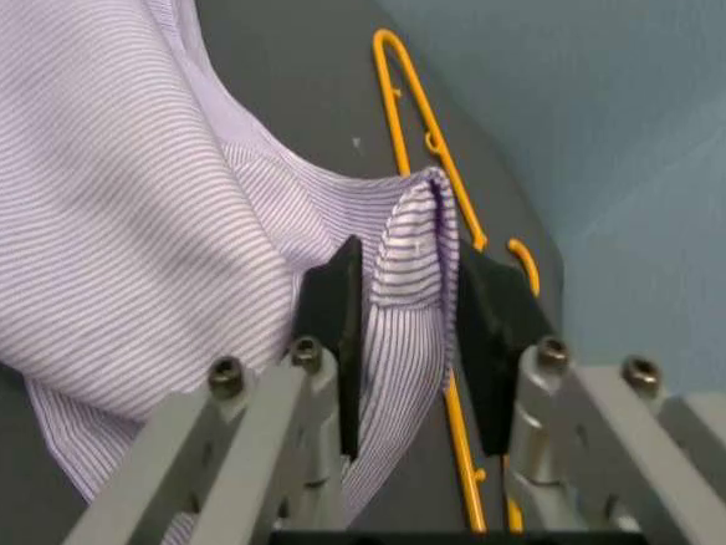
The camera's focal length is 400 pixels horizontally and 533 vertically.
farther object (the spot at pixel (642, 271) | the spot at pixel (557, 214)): spot at pixel (557, 214)
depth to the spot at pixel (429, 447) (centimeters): 31.4
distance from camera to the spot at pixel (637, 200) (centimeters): 53.9
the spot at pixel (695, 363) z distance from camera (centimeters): 38.2
